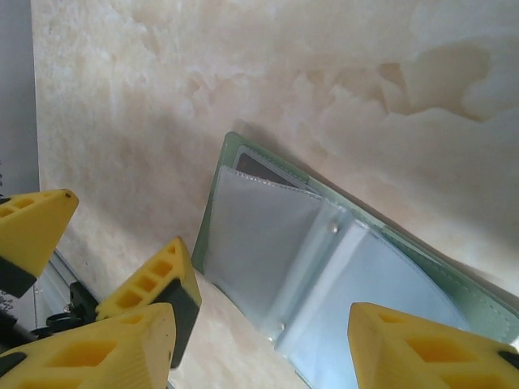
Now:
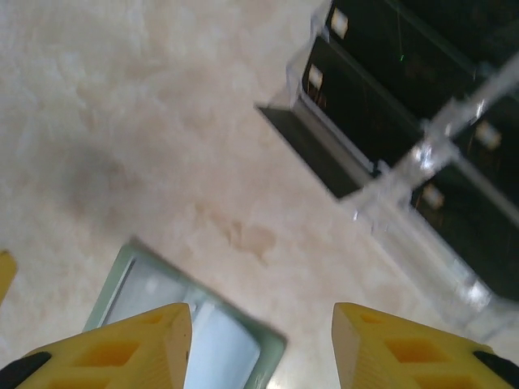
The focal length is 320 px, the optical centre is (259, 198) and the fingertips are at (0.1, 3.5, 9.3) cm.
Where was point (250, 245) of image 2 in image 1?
[429, 96]
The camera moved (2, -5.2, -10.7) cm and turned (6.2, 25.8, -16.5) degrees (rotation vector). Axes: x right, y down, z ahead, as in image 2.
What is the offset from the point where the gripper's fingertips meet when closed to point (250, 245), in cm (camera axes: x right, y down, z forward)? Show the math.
In image 1: (429, 96)
Lens distortion: small
Corrected for the turn = (429, 96) rotated by (-6.2, -25.8, 16.5) degrees = (285, 169)
Shift in y = 169 - 245 = -76 px
Pixels from centre = 169 - 198 = -29 px
Depth = (focal length × move down - pixels from centre × move ahead) / shift = (320 × (-5.2) - (-29) × (-10.7)) / (-76) = (-1664 - 310.3) / (-76) = -1974.3 / (-76) = 26.0 cm
Right of the camera = (x - centre x) × depth / focal length = (250 - 259) × 26.0 / 320 = -0.7 cm
Down from the camera = (y - centre y) × depth / focal length = (245 - 198) × 26.0 / 320 = 3.8 cm
Offset = (right, down, depth) - fingertips = (-0.7, 3.8, 26.0) - (0.1, 3.5, 9.3) = (-0.8, 0.3, 16.7) cm
Is that point where the fingertips would close? no
